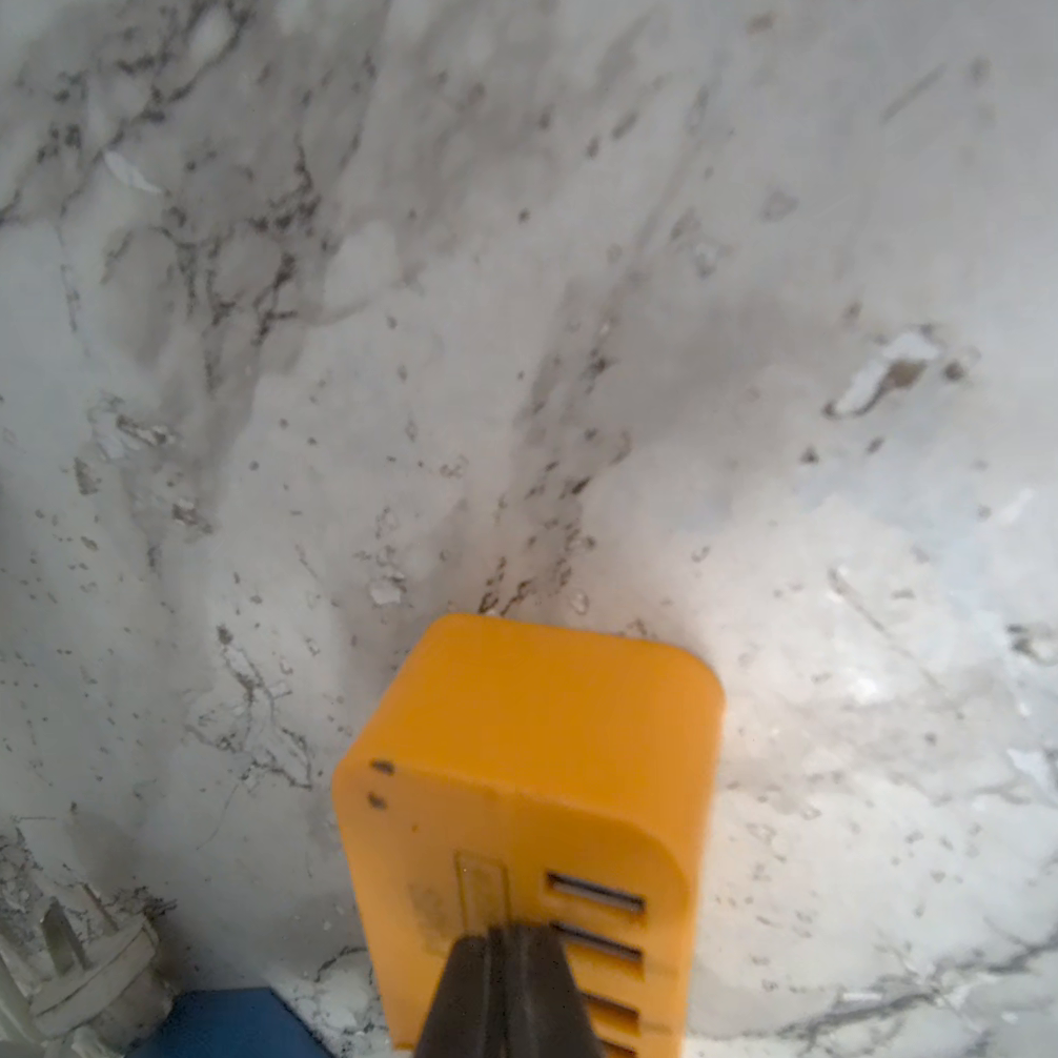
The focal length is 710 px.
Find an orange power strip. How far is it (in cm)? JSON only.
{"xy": [527, 769], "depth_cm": 8.6}
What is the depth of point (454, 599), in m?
0.112
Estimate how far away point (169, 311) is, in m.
0.105
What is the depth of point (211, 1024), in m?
0.207
